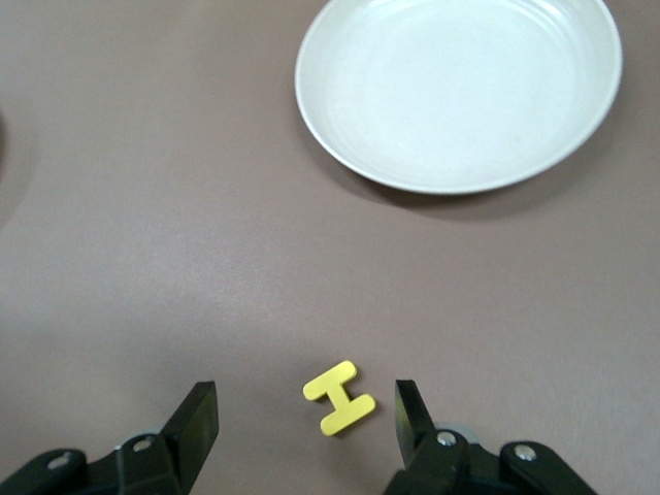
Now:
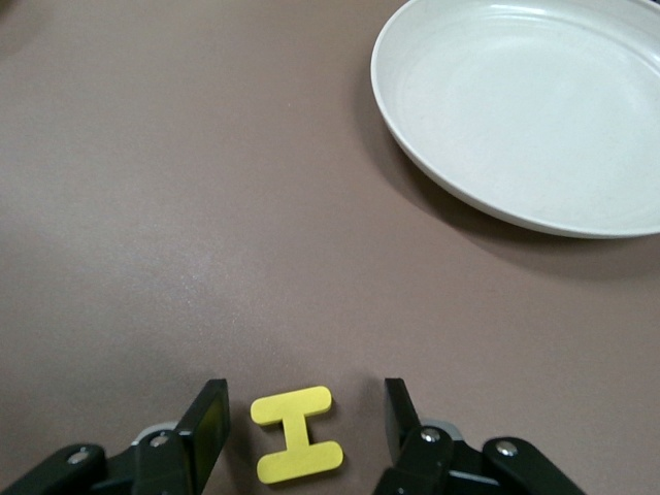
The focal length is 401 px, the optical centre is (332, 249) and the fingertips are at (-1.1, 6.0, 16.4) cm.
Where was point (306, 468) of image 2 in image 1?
[353, 417]
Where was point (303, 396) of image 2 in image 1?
[335, 371]
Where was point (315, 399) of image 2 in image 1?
[343, 371]
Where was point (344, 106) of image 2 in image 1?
[290, 135]
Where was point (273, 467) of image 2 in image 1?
[331, 424]
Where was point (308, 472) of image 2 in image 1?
[355, 419]
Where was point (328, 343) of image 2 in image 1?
[341, 330]
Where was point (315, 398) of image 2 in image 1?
[343, 370]
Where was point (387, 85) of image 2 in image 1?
[316, 107]
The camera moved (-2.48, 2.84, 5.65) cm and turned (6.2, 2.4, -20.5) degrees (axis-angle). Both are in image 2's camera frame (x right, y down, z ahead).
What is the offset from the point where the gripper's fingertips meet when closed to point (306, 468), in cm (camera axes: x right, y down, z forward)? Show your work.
Same point in image 1: (353, 417)
Lens distortion: small
With the camera's turn undone = (353, 417) rotated by (-6.2, -2.4, 20.5) degrees = (266, 464)
Parallax in x = 266 - 306 = -40 px
Pixels from centre = 266 - 332 = -66 px
Depth = (focal length * move right - pixels from centre * move ahead) / parallax = (401 * (-2.48) - (-66) * 5.65) / (-40) = (-994.48 - (-372.9)) / (-40) = -621.58 / (-40) = 15.5 cm
Right of the camera = (x - centre x) * depth / focal length = (306 - 332) * 15.5 / 401 = -1.0 cm
Down from the camera = (y - centre y) * depth / focal length = (468 - 249) * 15.5 / 401 = 8.5 cm
Offset = (right, down, depth) - fingertips = (-1.0, 8.5, 15.5) - (-1.1, 6.0, 16.4) = (0.1, 2.5, -0.9) cm
Between the fingers? no
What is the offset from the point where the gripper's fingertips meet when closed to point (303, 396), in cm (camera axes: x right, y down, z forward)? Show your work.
Same point in image 1: (335, 371)
Lens distortion: small
With the camera's turn undone = (335, 371) rotated by (-6.2, -2.4, 20.5) degrees = (266, 410)
Parallax in x = 266 - 303 = -37 px
Pixels from centre = 266 - 332 = -66 px
Depth = (focal length * move right - pixels from centre * move ahead) / parallax = (401 * (-2.48) - (-66) * 5.65) / (-37) = (-994.48 - (-372.9)) / (-37) = -621.58 / (-37) = 16.8 cm
Right of the camera = (x - centre x) * depth / focal length = (303 - 332) * 16.8 / 401 = -1.2 cm
Down from the camera = (y - centre y) * depth / focal length = (396 - 249) * 16.8 / 401 = 6.2 cm
Offset = (right, down, depth) - fingertips = (-1.2, 6.2, 16.8) - (-1.1, 6.0, 16.4) = (-0.1, 0.2, 0.4) cm
Between the fingers? yes
